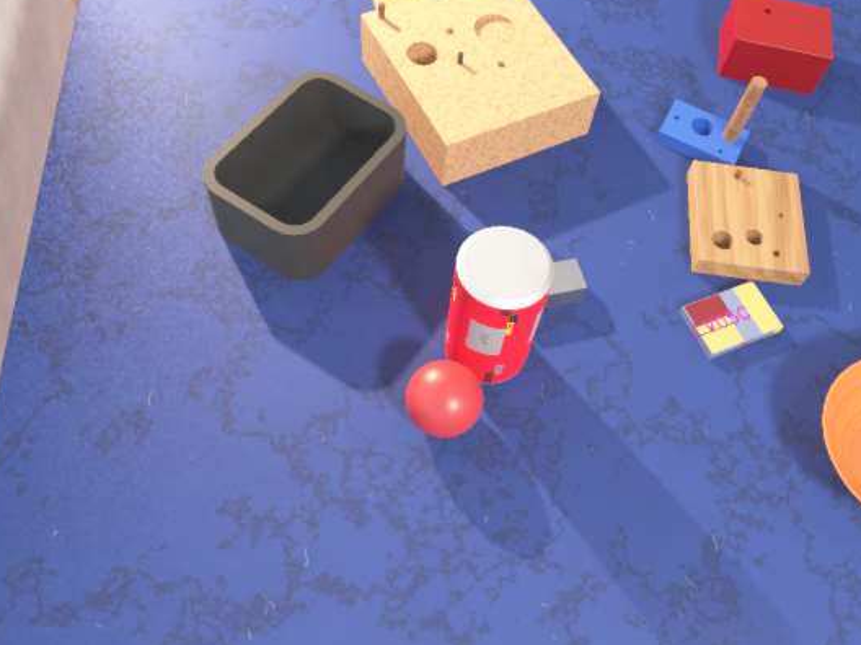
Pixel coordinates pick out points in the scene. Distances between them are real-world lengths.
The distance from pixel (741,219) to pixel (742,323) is 10 cm.
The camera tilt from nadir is 30 deg.
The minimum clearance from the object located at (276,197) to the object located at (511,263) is 11 cm.
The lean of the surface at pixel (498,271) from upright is 90 deg.
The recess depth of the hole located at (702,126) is 1 cm.
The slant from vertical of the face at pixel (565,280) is 90 deg.
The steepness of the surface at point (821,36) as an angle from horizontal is 0 deg.
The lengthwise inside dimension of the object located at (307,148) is 14 cm.
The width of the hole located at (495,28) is 4 cm.
